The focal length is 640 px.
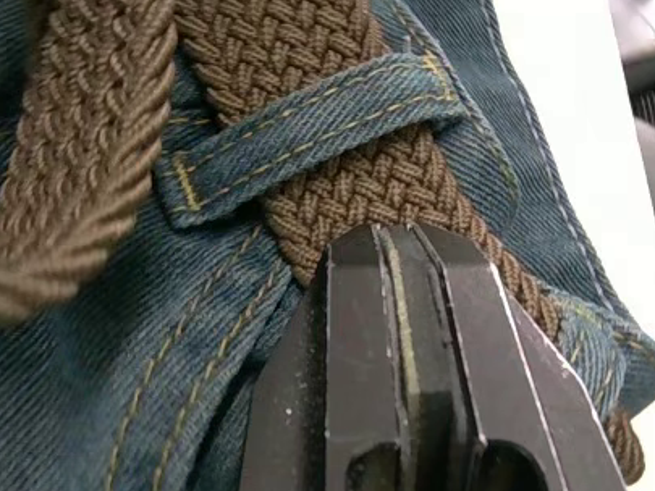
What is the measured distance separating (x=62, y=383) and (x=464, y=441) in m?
0.056

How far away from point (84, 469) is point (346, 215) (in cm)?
4.9

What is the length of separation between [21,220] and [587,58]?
14.3cm

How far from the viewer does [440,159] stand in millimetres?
103

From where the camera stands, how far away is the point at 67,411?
8.8 cm

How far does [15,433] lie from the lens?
86 millimetres

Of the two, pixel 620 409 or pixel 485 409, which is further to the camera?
pixel 620 409

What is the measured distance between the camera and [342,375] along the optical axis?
0.203ft

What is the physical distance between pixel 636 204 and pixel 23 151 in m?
0.131

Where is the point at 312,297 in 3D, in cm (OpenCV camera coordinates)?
(-0.2, 0.6, 7.3)

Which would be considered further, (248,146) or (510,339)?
(248,146)

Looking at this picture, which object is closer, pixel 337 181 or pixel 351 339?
pixel 351 339

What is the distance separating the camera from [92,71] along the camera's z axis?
84 millimetres

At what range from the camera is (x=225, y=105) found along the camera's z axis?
0.334 ft

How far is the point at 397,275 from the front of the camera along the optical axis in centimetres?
7.3

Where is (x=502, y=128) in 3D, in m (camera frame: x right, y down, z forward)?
(0.037, -0.025, 0.134)

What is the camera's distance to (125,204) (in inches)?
3.27

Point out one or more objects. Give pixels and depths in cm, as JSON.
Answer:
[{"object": "braided belt", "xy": [319, 25], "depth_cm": 10.3}]
